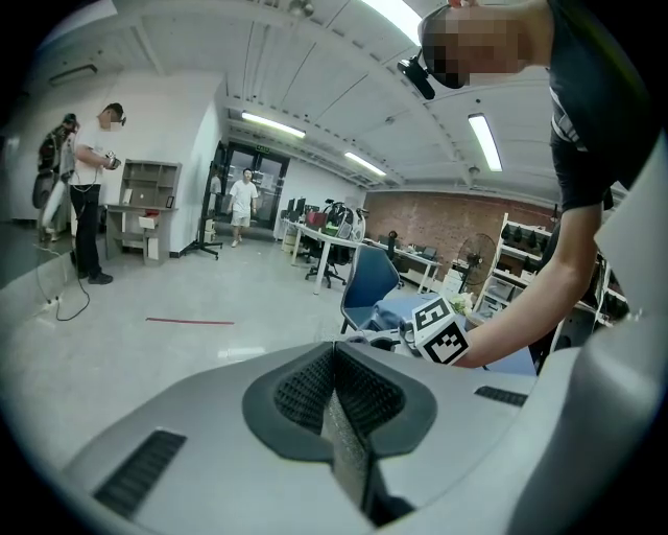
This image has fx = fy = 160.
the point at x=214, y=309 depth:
1.2 m.
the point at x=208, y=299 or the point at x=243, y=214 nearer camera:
The point at x=208, y=299.
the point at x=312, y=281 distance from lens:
2.5 m.
